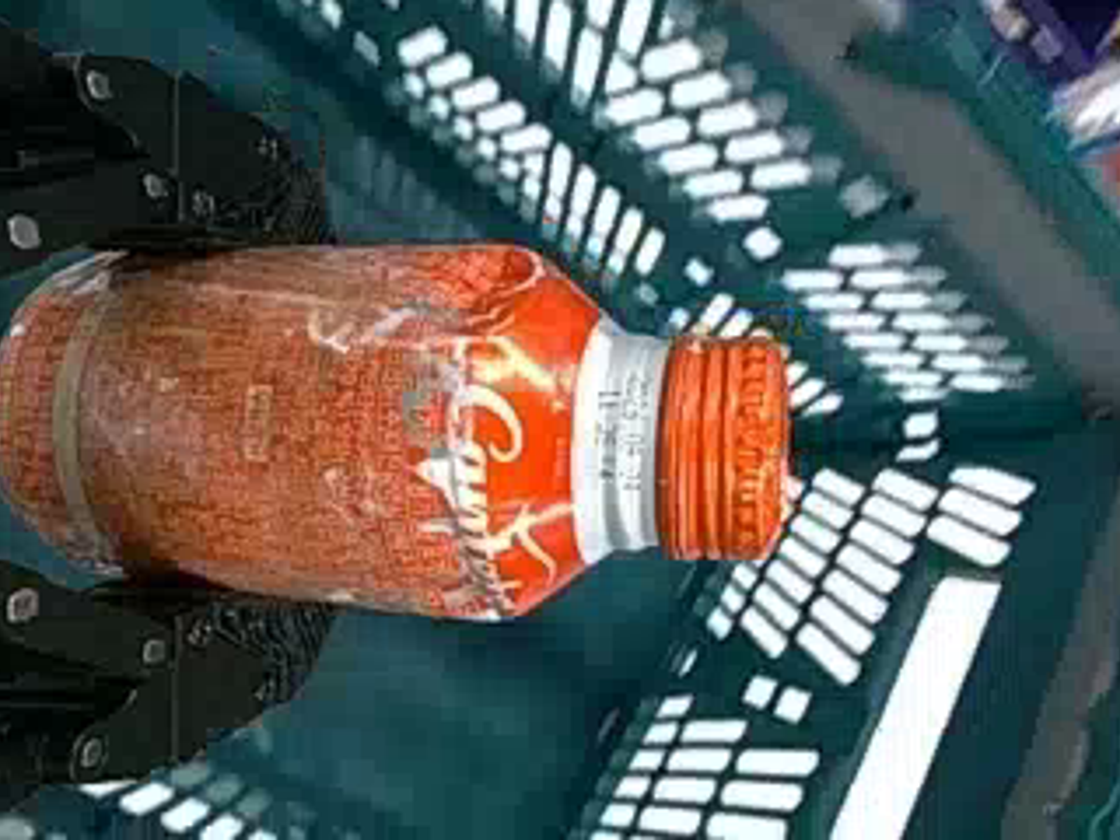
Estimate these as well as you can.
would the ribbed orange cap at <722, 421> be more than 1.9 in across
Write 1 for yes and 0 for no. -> 0
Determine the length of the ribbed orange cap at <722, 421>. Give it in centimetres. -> 3.9 cm
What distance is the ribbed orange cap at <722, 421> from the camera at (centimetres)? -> 12.9 cm
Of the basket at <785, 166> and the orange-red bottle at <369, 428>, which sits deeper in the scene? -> The basket
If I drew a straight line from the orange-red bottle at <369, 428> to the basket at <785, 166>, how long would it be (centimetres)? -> 18.3 cm
